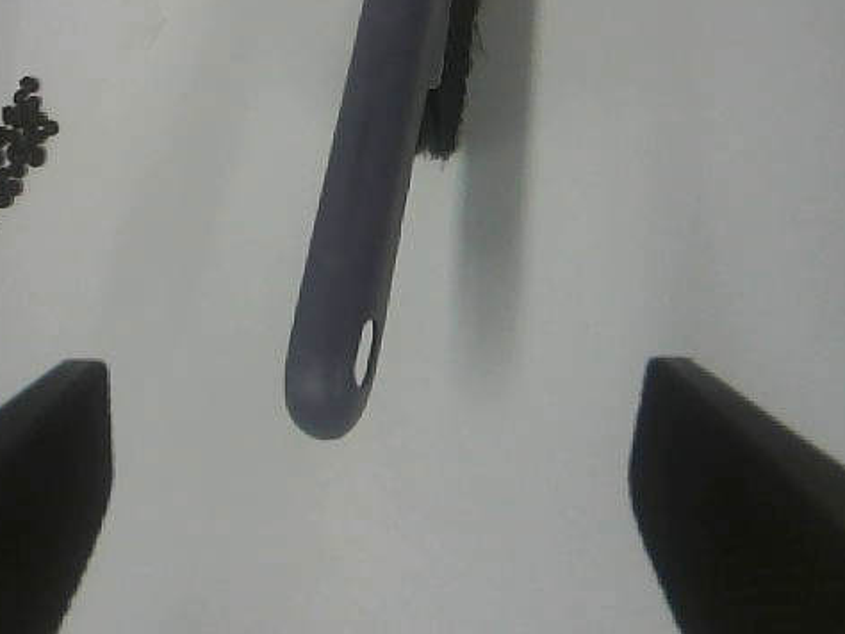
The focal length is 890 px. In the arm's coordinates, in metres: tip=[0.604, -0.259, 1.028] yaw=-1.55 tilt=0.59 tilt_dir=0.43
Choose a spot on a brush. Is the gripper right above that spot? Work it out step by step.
Brush: at (373, 150)
Where the gripper would land: (527, 366)
Offset right in the picture ≈ -0.041 m
Offset up in the picture ≈ 0.076 m
Picture right, in the arm's axes = (cos(yaw), sin(yaw)) = (cos(-1.55), sin(-1.55)) = (0.021, -1.000)
Picture up, in the arm's axes = (-sin(yaw), cos(yaw)) = (1.000, 0.021)
Move = offset right × picture right + offset up × picture up = -0.041 × (0.021, -1.000) + 0.076 × (1.000, 0.021) = (0.075, 0.043) m
Target = tip + move = (0.604, -0.259) + (0.075, 0.043) = (0.679, -0.216) m
Distance to move = √(0.075² + 0.043²) = 0.086 m
Lined up (within 0.02 m)? 0.086 ≥ 0.02, so no
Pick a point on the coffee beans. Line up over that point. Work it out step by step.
Coffee beans: at (18, 150)
Where the gripper would land: (527, 366)
Offset right in the picture ≈ -0.275 m
Offset up in the picture ≈ 0.116 m
Picture right, in the arm's axes = (cos(yaw), sin(yaw)) = (cos(-1.55), sin(-1.55)) = (0.021, -1.000)
Picture up, in the arm's axes = (-sin(yaw), cos(yaw)) = (1.000, 0.021)
Move = offset right × picture right + offset up × picture up = -0.275 × (0.021, -1.000) + 0.116 × (1.000, 0.021) = (0.110, 0.277) m
Target = tip + move = (0.604, -0.259) + (0.110, 0.277) = (0.714, 0.018) m
Distance to move = √(0.110² + 0.277²) = 0.298 m
Lined up to begin with (within 0.02 m)? 0.298 ≥ 0.02, so no
